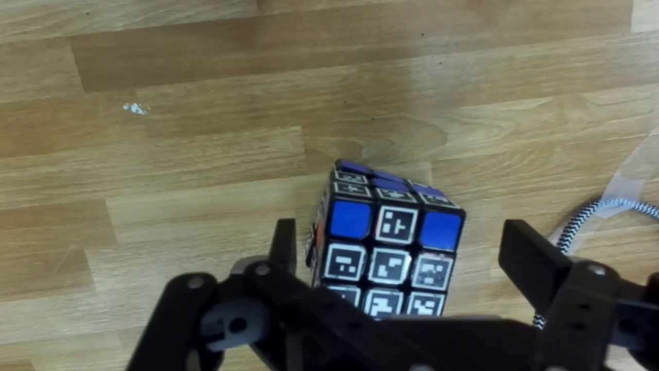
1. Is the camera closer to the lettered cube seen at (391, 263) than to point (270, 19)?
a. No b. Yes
b. Yes
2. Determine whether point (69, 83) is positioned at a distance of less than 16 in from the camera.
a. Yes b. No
a. Yes
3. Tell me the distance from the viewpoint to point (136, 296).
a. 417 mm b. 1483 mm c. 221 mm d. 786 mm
c. 221 mm
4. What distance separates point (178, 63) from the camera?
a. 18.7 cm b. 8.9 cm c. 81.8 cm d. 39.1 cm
a. 18.7 cm
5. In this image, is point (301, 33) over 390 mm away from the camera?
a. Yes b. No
b. No
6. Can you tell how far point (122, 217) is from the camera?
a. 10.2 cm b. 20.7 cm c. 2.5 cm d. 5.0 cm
b. 20.7 cm
